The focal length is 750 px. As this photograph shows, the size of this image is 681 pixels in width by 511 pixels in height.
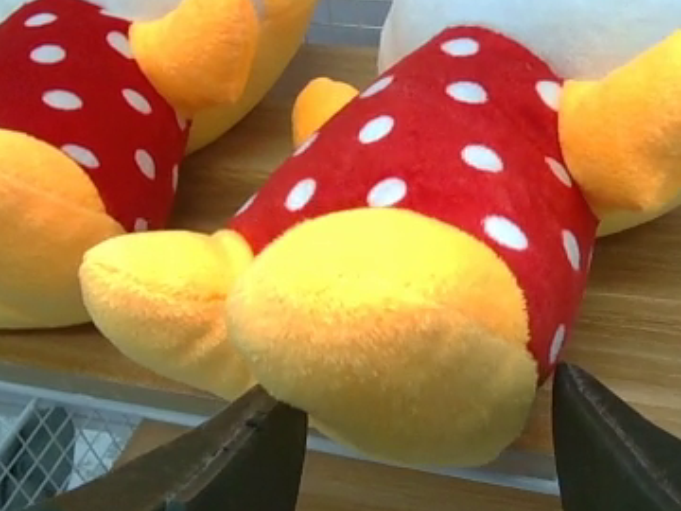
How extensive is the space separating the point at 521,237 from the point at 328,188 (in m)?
0.037

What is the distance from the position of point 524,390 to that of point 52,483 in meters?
0.639

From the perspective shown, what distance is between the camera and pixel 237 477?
10.0 cm

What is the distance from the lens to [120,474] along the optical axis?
0.094m

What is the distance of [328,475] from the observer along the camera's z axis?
1.179ft

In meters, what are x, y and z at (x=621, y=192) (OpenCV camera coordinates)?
(0.059, -0.014, 0.152)

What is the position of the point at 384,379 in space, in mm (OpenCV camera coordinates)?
(7, 19, 115)

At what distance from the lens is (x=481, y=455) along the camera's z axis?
5.15 inches

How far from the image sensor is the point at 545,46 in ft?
0.533

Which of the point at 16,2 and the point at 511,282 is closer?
the point at 511,282

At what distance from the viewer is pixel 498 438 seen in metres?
0.128

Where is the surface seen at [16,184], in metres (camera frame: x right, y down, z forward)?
(-0.065, -0.014, 0.159)

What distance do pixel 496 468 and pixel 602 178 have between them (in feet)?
0.233

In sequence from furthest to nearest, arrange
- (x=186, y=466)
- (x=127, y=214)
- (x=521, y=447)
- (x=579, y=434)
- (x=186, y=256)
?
(x=127, y=214), (x=521, y=447), (x=186, y=256), (x=579, y=434), (x=186, y=466)

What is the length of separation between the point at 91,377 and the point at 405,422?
0.365ft

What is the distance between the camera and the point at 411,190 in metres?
0.133

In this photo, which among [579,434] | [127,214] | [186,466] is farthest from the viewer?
[127,214]

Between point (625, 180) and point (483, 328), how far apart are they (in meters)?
0.058

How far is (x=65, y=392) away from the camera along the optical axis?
0.690 ft

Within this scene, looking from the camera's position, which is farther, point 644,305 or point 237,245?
point 644,305

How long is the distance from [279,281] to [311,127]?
0.323 feet

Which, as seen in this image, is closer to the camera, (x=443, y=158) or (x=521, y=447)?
(x=443, y=158)

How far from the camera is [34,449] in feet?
2.272
